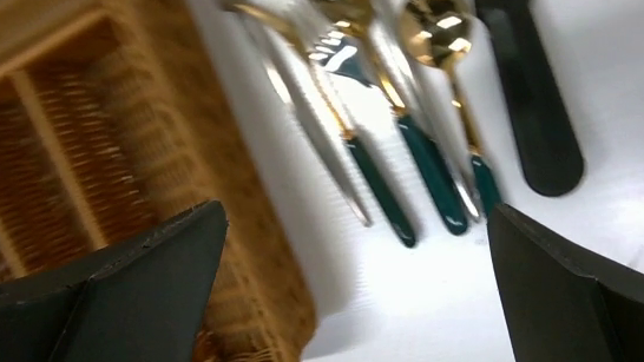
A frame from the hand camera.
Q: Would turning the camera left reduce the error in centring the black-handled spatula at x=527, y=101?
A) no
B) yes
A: A)
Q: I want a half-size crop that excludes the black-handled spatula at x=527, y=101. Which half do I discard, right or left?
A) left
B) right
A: B)
